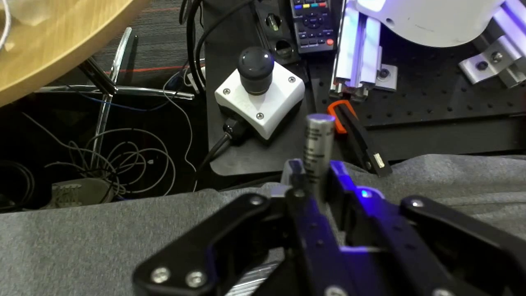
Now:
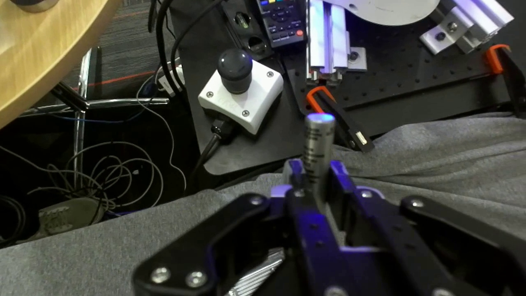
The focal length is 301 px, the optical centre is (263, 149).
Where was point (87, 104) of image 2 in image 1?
[115, 89]
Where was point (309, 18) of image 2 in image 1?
[342, 28]
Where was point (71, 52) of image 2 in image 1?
[101, 32]
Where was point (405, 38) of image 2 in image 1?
[443, 63]
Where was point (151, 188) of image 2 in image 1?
[162, 179]
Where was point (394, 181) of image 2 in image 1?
hidden
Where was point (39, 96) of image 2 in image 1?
[64, 71]
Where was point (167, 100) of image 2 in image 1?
[192, 96]
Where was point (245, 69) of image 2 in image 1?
[265, 69]
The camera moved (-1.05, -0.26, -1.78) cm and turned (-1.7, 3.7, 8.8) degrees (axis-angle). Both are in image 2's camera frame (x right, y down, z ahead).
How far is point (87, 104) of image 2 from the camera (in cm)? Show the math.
Match in image 1: (115, 89)
Lens distortion: small
Without the rotation = (115, 89) rotated by (1.7, -3.7, -8.8) degrees = (81, 103)
Parallax in x = 81 - 87 = -6 px, too small to triangulate
Depth ≈ 114.4 cm
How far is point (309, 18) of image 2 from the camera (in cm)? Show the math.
Match in image 1: (342, 28)
Lens distortion: small
Without the rotation = (342, 28) rotated by (1.7, -3.7, -8.8) degrees = (303, 10)
Parallax in y = 10 - 18 = -8 px, too small to triangulate
Depth ≈ 38.8 cm
